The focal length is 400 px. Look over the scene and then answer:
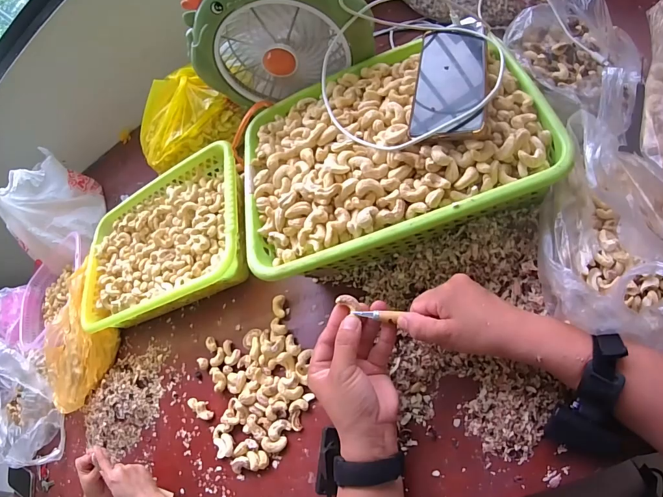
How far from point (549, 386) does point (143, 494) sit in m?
0.472

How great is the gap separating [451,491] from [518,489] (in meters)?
0.065

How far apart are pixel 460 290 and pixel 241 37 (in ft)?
1.596

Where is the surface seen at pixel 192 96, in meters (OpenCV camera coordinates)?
(-0.232, -0.268, 0.625)

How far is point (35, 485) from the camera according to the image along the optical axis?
0.557m

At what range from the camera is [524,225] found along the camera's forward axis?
0.355 metres

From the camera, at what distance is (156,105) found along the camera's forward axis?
2.206 ft

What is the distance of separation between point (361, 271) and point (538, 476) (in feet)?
0.962

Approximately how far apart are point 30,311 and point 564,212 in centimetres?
104.3

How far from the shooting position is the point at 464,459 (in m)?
0.321

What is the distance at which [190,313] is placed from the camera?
560mm

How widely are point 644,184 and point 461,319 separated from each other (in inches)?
9.58

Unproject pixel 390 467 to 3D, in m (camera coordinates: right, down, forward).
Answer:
(0.054, 0.183, 0.298)

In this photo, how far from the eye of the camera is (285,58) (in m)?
0.485

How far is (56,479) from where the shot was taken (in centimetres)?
55.0

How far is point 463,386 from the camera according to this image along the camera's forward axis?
0.356 metres

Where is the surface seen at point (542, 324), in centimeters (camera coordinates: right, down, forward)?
(17.0, 5.6, 28.4)

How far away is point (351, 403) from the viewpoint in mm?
311
